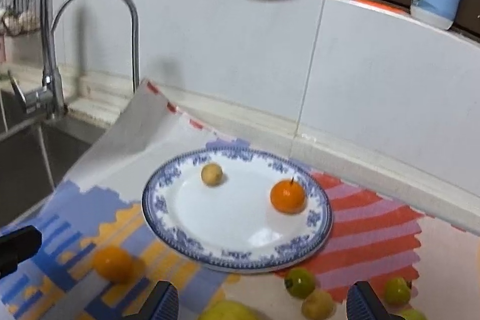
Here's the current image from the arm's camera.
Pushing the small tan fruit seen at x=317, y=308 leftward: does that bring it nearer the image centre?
yes

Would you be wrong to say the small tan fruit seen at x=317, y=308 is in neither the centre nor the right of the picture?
yes

